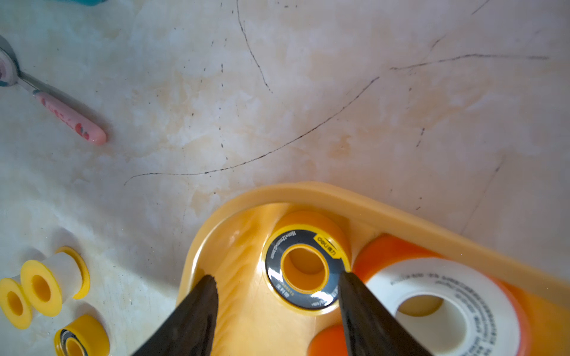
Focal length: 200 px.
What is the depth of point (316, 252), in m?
0.113
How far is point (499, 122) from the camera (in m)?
0.101
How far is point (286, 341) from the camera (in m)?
0.153
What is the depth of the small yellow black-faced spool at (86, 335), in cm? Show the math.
Physical span ≈ 5.3 cm
Endpoints: (55, 335), (107, 335)
Span in the image = 107 − 55 = 52 px
Depth = focal length × physical span ÷ span in the image = 200 × 5.3 ÷ 52 = 20.4 cm
